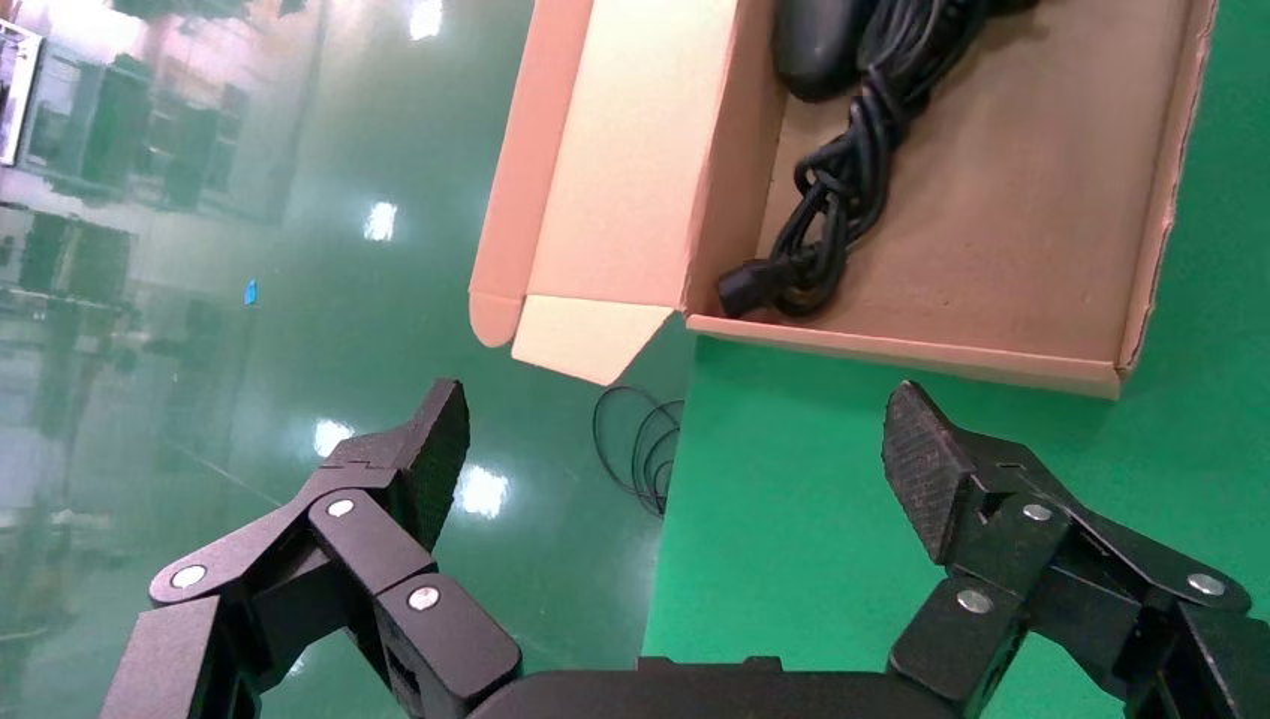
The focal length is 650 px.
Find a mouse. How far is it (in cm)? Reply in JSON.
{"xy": [816, 45], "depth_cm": 31.5}
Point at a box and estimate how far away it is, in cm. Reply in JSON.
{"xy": [1049, 195], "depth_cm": 26.9}
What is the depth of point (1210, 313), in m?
0.238
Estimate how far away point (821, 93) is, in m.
0.327
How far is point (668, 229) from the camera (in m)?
0.383
